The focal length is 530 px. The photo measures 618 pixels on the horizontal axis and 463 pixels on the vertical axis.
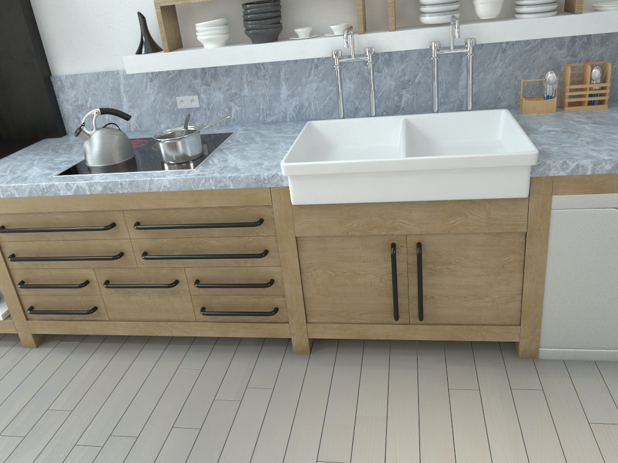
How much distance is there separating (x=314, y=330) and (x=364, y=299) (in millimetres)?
307

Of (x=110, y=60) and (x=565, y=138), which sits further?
(x=110, y=60)

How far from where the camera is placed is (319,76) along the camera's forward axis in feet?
9.90

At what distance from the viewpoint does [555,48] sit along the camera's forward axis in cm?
276

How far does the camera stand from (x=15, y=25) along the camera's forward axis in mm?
3113

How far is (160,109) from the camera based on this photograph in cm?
326

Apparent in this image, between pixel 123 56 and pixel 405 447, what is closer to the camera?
pixel 405 447

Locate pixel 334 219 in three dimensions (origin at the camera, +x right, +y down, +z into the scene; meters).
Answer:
(0.11, 0.02, 2.34)

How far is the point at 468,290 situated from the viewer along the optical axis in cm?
239

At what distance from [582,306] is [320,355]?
1.21 meters

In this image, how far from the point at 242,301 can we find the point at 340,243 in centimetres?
60

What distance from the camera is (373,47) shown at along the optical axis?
105 inches

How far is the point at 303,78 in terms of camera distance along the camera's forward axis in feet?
9.96

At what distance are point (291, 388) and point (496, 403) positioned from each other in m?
0.89

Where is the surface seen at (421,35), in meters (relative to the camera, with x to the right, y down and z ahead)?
(0.56, -0.89, 2.66)

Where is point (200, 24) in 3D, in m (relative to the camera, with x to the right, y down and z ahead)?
(-0.58, -1.01, 2.83)

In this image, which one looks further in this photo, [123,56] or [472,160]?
[123,56]

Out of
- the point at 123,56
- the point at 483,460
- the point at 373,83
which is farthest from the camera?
the point at 123,56

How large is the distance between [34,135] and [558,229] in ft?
10.1

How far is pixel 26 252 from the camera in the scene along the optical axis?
271 centimetres

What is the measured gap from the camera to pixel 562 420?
213 cm

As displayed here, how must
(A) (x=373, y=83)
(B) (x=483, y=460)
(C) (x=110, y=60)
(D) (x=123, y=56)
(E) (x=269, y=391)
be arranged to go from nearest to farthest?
(B) (x=483, y=460) → (E) (x=269, y=391) → (A) (x=373, y=83) → (D) (x=123, y=56) → (C) (x=110, y=60)

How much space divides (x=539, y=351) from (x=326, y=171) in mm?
1293
